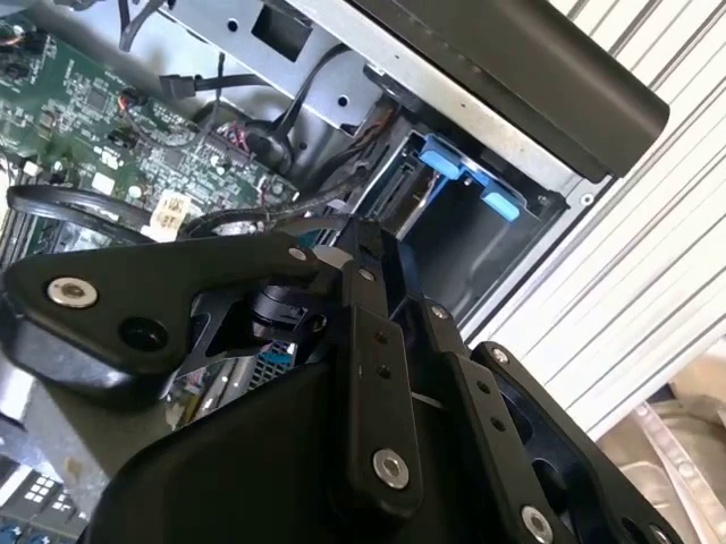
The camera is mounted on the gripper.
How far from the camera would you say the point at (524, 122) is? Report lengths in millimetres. 159 millimetres
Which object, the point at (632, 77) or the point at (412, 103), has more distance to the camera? the point at (412, 103)
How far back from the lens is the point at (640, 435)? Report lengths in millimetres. 630 millimetres
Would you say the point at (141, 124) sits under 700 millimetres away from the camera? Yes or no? yes
